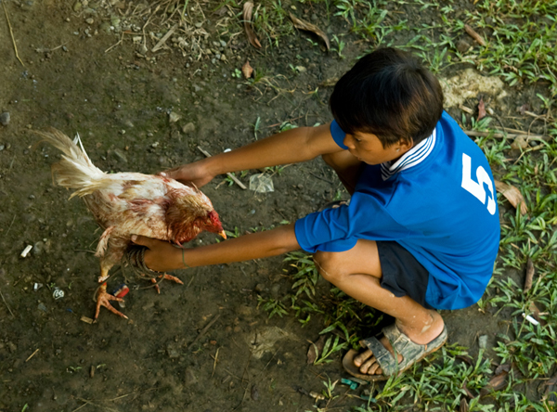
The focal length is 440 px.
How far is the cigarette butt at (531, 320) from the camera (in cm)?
318.6
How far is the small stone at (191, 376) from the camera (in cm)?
279.5
